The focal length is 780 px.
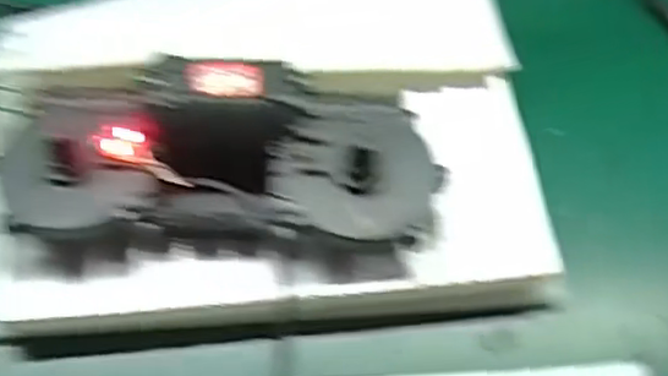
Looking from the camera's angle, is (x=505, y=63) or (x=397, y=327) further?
(x=505, y=63)

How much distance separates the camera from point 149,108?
39.3 cm

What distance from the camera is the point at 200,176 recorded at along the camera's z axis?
1.261 ft

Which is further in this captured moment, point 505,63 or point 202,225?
point 505,63

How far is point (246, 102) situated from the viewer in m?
0.391

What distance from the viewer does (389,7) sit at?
496mm

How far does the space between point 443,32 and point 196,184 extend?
0.185 meters

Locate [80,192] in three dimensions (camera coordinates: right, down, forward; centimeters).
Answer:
(-12.4, 0.3, 37.6)

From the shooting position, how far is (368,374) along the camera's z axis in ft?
1.193

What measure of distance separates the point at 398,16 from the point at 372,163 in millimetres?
142

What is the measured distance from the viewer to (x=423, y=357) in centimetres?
37.2

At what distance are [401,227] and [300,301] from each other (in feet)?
0.198

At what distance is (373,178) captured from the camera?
0.383 meters

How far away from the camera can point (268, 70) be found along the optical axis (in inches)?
16.22

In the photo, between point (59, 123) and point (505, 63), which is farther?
point (505, 63)

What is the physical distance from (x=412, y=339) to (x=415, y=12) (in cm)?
21.1

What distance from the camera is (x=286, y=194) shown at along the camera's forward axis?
0.379m

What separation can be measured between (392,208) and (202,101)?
108 millimetres

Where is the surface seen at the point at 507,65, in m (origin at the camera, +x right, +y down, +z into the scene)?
(0.097, -0.067, 0.459)

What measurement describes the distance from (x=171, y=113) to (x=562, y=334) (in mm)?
222

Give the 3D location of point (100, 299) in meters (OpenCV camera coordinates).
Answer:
(-0.114, 0.054, 0.369)
